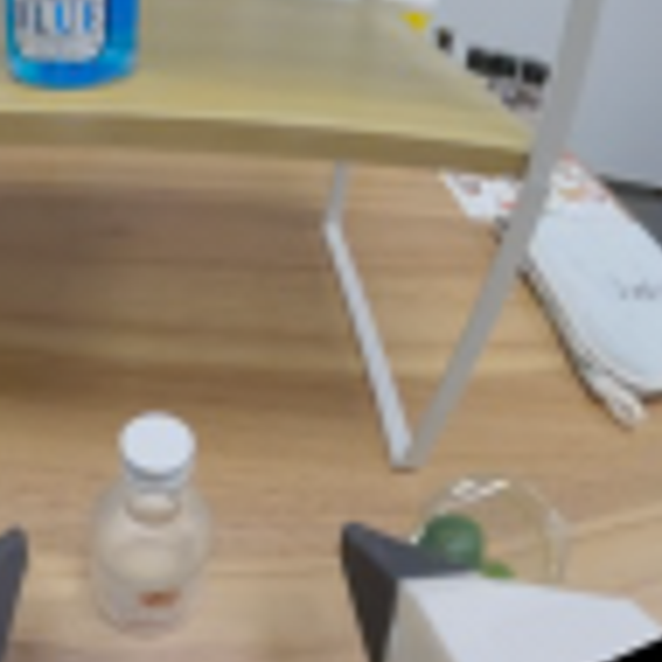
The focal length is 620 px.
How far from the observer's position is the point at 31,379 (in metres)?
0.266

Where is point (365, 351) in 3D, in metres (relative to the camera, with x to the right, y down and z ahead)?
(0.019, 0.012, 0.329)

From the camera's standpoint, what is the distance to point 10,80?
0.150 metres

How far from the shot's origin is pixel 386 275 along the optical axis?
0.394 metres

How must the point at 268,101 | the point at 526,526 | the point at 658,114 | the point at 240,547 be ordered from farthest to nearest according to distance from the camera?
the point at 658,114 > the point at 240,547 > the point at 526,526 > the point at 268,101

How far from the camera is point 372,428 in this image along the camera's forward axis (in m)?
0.295

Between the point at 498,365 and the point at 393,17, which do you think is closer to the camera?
the point at 393,17

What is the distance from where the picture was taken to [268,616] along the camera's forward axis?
0.696ft

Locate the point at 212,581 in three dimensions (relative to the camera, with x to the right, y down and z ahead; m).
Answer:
(-0.040, 0.097, 0.217)

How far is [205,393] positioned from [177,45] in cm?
16.2

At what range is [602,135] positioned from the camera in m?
2.385

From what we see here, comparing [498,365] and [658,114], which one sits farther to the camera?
[658,114]

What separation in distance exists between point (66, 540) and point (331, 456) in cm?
12.1

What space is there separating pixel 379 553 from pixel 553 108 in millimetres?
128

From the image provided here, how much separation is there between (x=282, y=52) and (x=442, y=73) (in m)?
0.065

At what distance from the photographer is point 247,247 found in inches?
15.17

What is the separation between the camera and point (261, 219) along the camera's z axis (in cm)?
41.4

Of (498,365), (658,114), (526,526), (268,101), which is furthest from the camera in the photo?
(658,114)

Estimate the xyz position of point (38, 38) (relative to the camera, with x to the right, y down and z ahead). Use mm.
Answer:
(-75, -78, 135)

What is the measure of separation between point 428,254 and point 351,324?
4.10 inches

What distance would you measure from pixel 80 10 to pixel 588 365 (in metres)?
0.327

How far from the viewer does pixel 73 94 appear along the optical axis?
0.482ft
